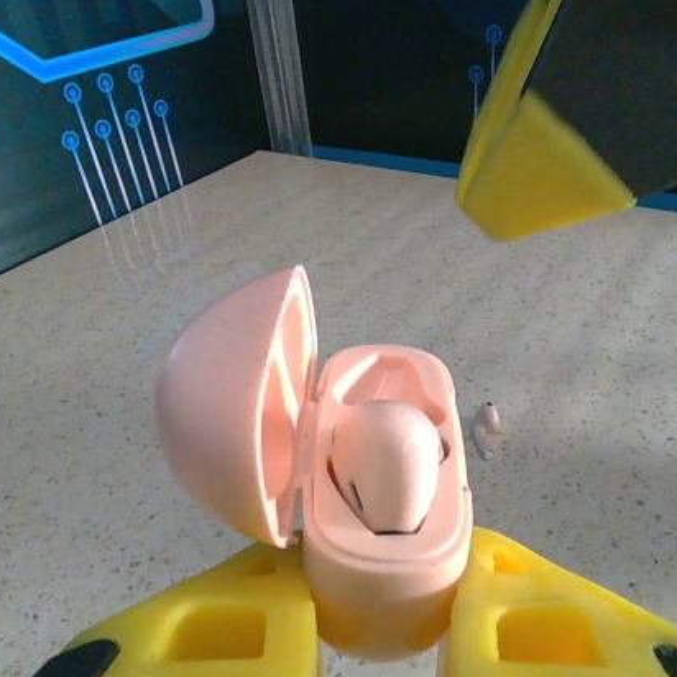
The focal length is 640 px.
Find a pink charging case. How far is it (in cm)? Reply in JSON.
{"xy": [245, 413], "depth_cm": 6.5}
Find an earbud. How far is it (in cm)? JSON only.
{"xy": [386, 447], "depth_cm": 7.0}
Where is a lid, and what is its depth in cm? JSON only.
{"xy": [237, 380], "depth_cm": 6.9}
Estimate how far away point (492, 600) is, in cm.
6.8
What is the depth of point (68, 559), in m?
0.303
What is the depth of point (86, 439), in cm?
37.3
